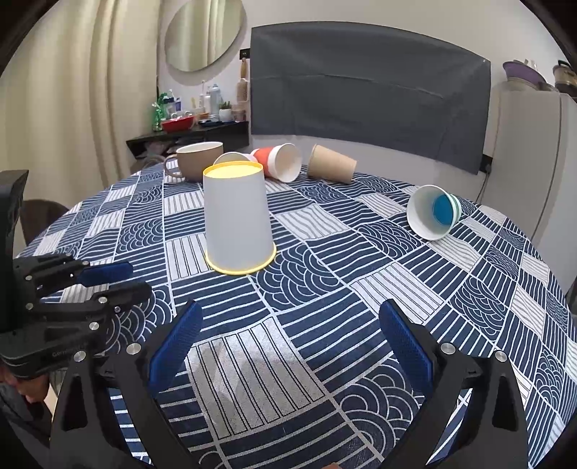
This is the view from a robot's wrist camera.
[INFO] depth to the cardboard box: no cardboard box in this image
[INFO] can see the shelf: yes
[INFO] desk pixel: (361,274)
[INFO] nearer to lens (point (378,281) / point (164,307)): point (164,307)
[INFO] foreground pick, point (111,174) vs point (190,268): point (190,268)
